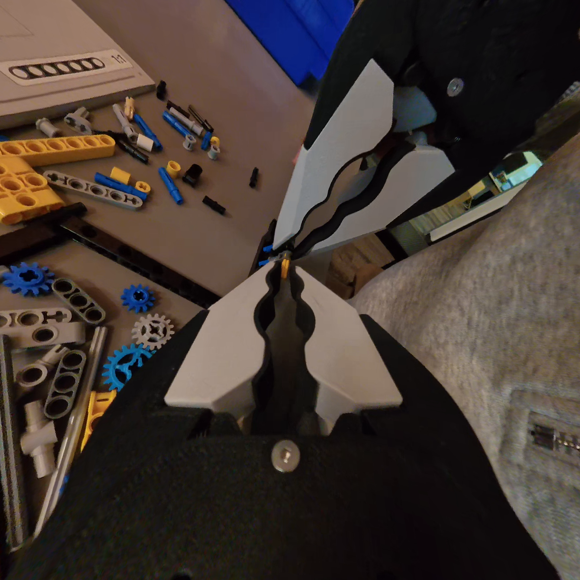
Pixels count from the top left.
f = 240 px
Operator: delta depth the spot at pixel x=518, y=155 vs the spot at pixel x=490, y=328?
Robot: The spot at pixel x=518, y=155 is more remote from the camera than the spot at pixel x=490, y=328 by 315.2 centimetres.
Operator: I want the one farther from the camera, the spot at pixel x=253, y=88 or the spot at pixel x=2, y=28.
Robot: Between the spot at pixel x=253, y=88 and the spot at pixel x=2, y=28, the object deeper in the scene is the spot at pixel x=253, y=88.
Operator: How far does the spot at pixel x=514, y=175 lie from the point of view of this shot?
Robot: Relative to the camera, the spot at pixel x=514, y=175 sits at a depth of 333.0 centimetres.
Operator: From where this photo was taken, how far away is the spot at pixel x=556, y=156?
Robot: As far as I can tell, the spot at pixel x=556, y=156 is 13.3 centimetres from the camera.
